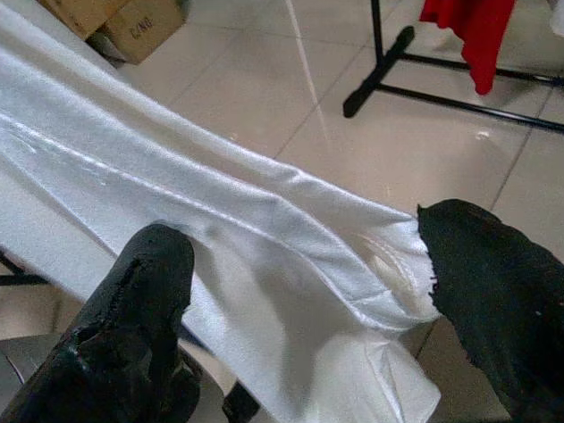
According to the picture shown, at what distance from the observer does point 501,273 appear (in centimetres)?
6.9

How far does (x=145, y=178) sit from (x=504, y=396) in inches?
3.77

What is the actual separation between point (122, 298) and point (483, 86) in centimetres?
95.2

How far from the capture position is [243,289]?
11.6 cm

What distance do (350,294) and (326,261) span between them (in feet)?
0.061

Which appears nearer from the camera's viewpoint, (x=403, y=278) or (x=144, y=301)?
(x=144, y=301)

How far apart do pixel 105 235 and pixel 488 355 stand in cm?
9.7

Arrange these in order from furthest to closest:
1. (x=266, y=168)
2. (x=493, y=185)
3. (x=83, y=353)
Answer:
(x=493, y=185), (x=266, y=168), (x=83, y=353)

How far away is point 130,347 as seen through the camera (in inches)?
2.43

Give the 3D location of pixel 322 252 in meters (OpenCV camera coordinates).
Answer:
(0.011, 0.012, 0.100)

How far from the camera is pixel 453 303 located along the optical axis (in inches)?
3.24

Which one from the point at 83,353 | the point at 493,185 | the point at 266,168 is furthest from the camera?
the point at 493,185

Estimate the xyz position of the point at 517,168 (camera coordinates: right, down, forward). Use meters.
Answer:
(0.546, -0.101, 0.824)

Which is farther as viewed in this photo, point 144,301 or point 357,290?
point 357,290

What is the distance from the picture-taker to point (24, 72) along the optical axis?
3.07 inches

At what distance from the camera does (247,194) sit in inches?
3.37

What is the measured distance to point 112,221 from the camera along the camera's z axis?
99 mm

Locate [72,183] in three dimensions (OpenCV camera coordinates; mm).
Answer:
(-59, -8, 100)

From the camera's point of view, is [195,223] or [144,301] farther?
[195,223]

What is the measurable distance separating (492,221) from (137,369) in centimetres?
8.1

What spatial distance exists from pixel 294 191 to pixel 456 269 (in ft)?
0.140

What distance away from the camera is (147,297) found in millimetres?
69

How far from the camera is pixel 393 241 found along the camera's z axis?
9.8cm
